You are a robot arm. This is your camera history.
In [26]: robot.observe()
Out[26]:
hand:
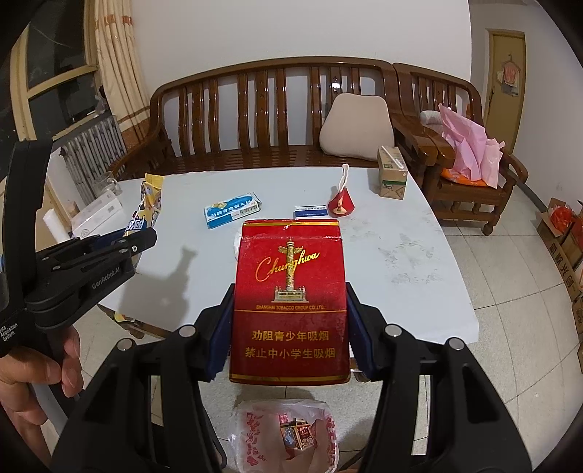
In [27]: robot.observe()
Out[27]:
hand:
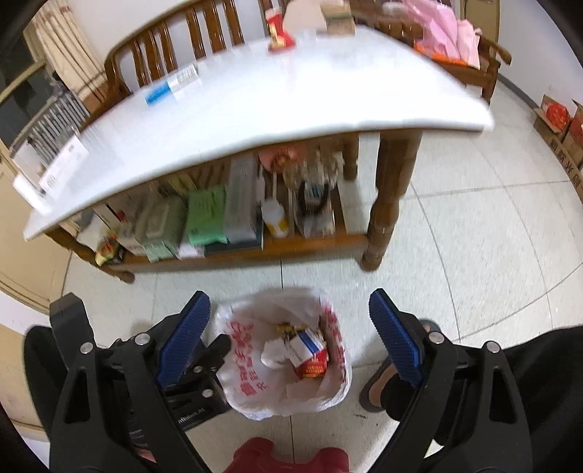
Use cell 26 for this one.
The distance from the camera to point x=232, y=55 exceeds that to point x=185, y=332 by 100.9 cm.
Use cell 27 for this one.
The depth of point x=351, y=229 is 69.2 cm.
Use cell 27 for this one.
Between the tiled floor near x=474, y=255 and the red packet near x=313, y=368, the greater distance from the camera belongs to the tiled floor.
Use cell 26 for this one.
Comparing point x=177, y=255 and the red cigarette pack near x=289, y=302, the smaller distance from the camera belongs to the red cigarette pack near x=289, y=302.
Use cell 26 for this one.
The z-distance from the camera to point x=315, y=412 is 42.2 cm.
